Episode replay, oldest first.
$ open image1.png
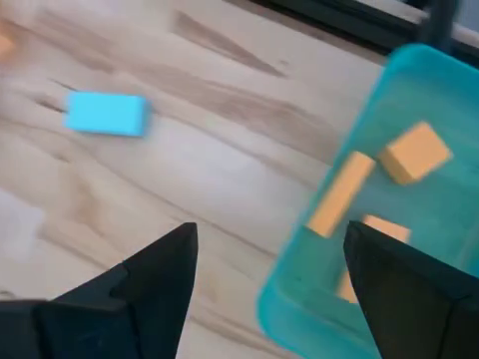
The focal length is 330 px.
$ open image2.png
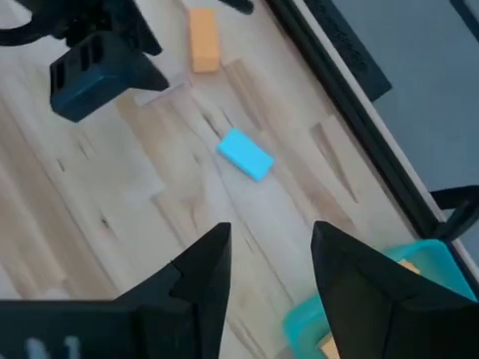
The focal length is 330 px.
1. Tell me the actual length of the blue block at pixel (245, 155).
Around 6.4 centimeters, longest side.
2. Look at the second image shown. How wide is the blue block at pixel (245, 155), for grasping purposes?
Approximately 3.5 centimeters.
